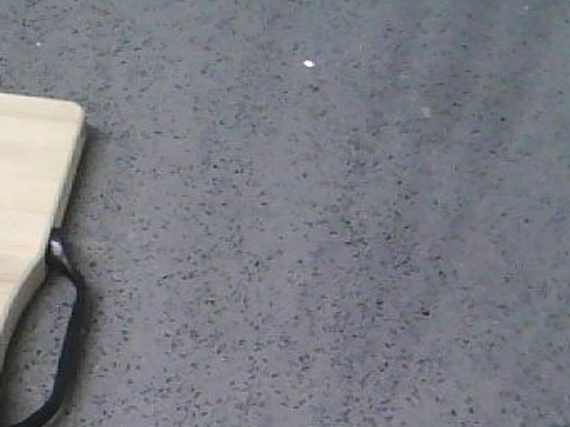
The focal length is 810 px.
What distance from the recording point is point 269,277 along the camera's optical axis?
1.181 ft

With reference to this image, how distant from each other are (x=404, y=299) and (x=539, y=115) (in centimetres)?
16.9

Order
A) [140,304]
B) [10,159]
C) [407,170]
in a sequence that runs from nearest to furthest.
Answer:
[140,304]
[10,159]
[407,170]

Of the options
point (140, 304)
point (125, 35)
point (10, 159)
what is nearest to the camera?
point (140, 304)

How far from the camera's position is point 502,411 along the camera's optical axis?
329mm

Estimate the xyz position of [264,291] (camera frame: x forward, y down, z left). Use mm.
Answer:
(354, 34, 9)

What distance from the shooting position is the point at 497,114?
1.542ft

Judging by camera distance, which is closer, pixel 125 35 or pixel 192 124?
pixel 192 124

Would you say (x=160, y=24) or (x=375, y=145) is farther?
(x=160, y=24)

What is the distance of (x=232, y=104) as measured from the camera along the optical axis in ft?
1.46

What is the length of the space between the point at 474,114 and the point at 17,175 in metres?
0.25

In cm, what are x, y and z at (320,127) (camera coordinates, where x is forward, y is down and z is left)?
(44.0, -4.5, -1.9)

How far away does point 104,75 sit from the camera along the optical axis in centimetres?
44.6

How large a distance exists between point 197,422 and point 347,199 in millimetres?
146

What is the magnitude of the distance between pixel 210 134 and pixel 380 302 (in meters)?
0.13

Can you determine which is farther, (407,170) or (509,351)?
(407,170)

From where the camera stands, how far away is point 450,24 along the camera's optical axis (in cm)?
52.9

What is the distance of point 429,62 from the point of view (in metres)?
0.50

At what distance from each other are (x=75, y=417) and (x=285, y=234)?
13.2cm

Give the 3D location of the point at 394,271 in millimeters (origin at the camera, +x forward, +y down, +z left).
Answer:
(374, 26, -49)

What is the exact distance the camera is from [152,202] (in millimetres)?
383

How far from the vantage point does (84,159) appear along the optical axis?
0.40m

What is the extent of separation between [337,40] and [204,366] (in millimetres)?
250
